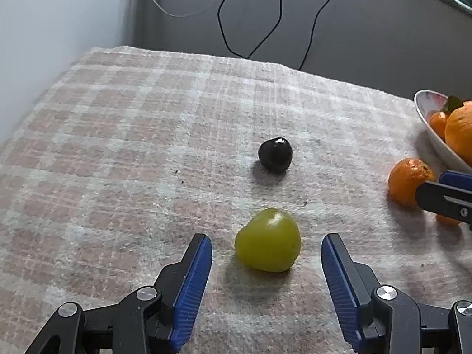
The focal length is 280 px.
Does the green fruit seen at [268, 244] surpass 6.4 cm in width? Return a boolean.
False
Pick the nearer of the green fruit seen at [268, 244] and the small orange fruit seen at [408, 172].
That would be the green fruit.
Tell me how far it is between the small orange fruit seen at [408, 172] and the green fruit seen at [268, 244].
I'd say 125 mm.
